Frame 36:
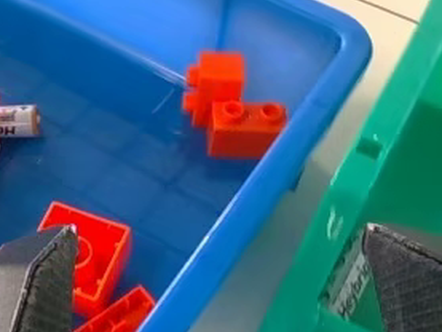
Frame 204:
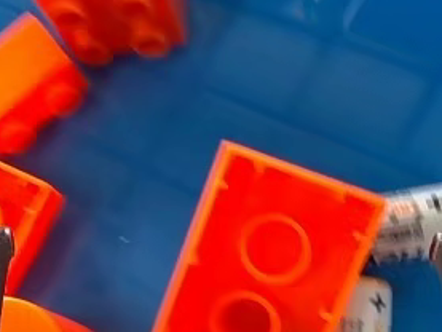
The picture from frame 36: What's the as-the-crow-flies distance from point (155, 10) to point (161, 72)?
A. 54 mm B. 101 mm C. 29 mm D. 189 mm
C.
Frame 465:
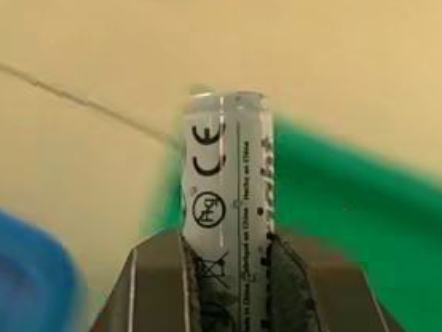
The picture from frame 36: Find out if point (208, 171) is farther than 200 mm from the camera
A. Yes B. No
A.
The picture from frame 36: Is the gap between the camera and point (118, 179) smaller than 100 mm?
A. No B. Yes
A.
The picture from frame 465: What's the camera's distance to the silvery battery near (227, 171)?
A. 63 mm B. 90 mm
B.
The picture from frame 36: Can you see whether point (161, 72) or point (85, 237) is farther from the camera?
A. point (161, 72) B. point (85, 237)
A.
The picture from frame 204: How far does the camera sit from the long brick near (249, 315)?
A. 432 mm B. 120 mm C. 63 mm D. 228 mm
B.
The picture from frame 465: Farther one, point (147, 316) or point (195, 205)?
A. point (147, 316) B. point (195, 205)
B.
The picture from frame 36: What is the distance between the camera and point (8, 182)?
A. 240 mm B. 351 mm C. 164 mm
A.
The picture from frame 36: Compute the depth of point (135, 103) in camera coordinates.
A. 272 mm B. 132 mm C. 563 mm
A.
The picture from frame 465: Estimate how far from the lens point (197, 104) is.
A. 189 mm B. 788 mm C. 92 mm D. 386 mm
C.
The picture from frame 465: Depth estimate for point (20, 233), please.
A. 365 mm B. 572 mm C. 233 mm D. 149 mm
D.
